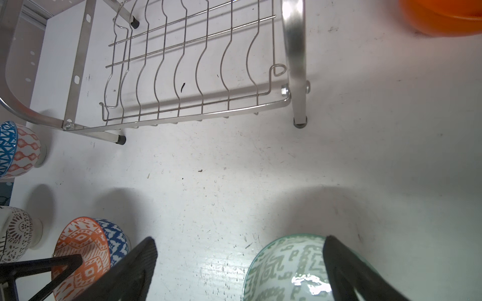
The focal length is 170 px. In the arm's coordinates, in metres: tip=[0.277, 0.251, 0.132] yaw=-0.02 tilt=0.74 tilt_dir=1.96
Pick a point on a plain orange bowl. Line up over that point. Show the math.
Plain orange bowl: pixel (440, 18)
Spot straight below the gripper: (273, 211)
Offset right in the picture ~ 0.151 m
Offset up in the picture ~ 0.154 m
Picture right, in the arm's axes = (cos(yaw), sin(yaw)) = (cos(-0.02), sin(-0.02)) = (1.000, -0.020)
Picture up, in the arm's axes = (-sin(yaw), cos(yaw)) = (0.020, 1.000)
Move = offset right * picture right + offset up * picture up = 0.151 * (1.000, -0.020) + 0.154 * (0.020, 1.000) = (0.154, 0.151) m
Target = tip + move = (0.277, 0.251) + (0.154, 0.151) = (0.431, 0.402) m
Distance to move = sqrt(0.154**2 + 0.151**2) = 0.216 m
Lined up before moving (within 0.02 m)? 0.216 >= 0.02, so no
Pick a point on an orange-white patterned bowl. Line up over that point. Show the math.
Orange-white patterned bowl: pixel (91, 237)
Spot straight below the gripper: (273, 211)
Offset right in the picture ~ -0.270 m
Offset up in the picture ~ -0.041 m
Picture right, in the arm's axes = (cos(yaw), sin(yaw)) = (cos(-0.02), sin(-0.02)) = (1.000, -0.020)
Picture up, in the arm's axes = (-sin(yaw), cos(yaw)) = (0.020, 1.000)
Move = offset right * picture right + offset up * picture up = -0.270 * (1.000, -0.020) + (-0.041) * (0.020, 1.000) = (-0.271, -0.036) m
Target = tip + move = (0.277, 0.251) + (-0.271, -0.036) = (0.006, 0.215) m
Distance to move = sqrt((-0.271)**2 + (-0.036)**2) = 0.273 m
Lined up before moving (within 0.02 m)? 0.273 >= 0.02, so no
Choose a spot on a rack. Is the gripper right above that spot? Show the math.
Rack: pixel (194, 66)
Spot straight below the gripper: (273, 211)
Offset right in the picture ~ -0.114 m
Offset up in the picture ~ 0.207 m
Picture right, in the arm's axes = (cos(yaw), sin(yaw)) = (cos(-0.02), sin(-0.02)) = (1.000, -0.020)
Picture up, in the arm's axes = (-sin(yaw), cos(yaw)) = (0.020, 1.000)
Move = offset right * picture right + offset up * picture up = -0.114 * (1.000, -0.020) + 0.207 * (0.020, 1.000) = (-0.110, 0.209) m
Target = tip + move = (0.277, 0.251) + (-0.110, 0.209) = (0.167, 0.460) m
Distance to move = sqrt((-0.110)**2 + 0.209**2) = 0.236 m
Lined up (within 0.02 m)? 0.236 >= 0.02, so no
